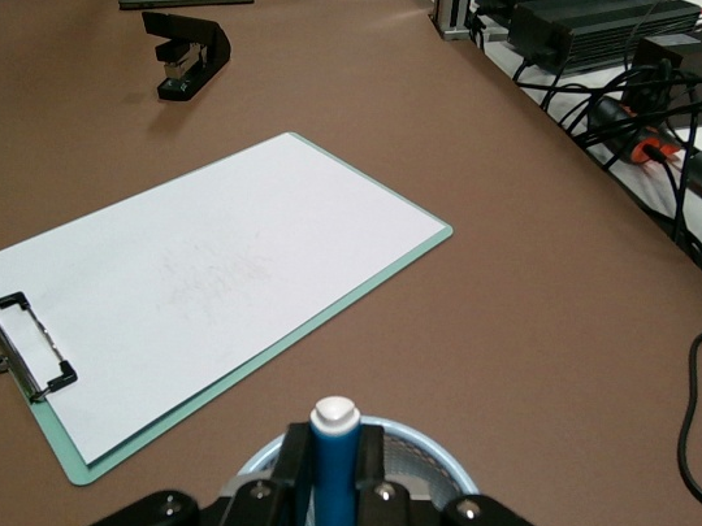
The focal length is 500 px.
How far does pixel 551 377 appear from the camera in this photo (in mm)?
306

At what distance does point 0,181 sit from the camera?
0.465 metres

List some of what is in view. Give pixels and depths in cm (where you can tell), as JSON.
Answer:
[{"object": "blue marker", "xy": [337, 479], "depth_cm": 15.2}, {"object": "light-blue mesh cup", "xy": [437, 460]}]

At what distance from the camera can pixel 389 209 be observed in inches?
16.97

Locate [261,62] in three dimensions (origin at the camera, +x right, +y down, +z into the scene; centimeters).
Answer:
(-11.6, -26.1, 66.6)

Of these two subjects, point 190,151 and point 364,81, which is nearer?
point 190,151

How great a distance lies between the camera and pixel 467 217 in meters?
0.426

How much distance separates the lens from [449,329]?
0.336 meters

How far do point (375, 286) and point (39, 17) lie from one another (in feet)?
2.497

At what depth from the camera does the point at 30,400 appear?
0.962 feet

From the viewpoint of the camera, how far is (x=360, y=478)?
0.410 ft

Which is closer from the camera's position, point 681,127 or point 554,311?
point 554,311

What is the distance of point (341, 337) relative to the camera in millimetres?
331

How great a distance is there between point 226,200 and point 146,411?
0.205 meters

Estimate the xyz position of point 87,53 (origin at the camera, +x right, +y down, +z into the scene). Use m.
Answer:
(-0.351, -0.280, 0.687)

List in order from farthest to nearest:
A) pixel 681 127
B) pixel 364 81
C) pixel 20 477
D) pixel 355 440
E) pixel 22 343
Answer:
pixel 364 81 → pixel 681 127 → pixel 22 343 → pixel 20 477 → pixel 355 440

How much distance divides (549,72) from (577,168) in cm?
24.3

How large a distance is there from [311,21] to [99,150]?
0.428m
